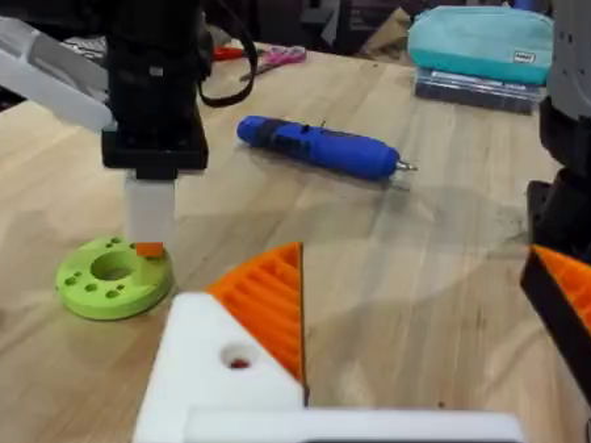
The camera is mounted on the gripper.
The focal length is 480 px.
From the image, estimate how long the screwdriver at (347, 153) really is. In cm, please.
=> Roughly 22.8 cm at its longest.
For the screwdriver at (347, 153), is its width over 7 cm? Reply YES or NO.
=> NO
